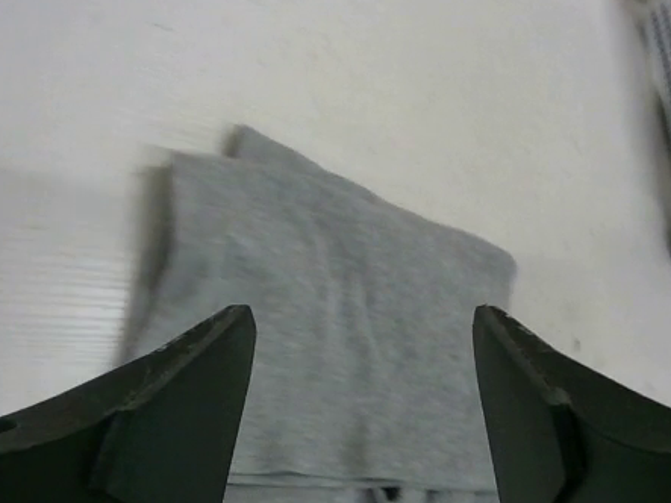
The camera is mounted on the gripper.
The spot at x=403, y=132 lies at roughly 39.9cm from the camera.
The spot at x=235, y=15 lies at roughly 34.9cm from the camera.
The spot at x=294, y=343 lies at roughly 28.6cm from the camera.
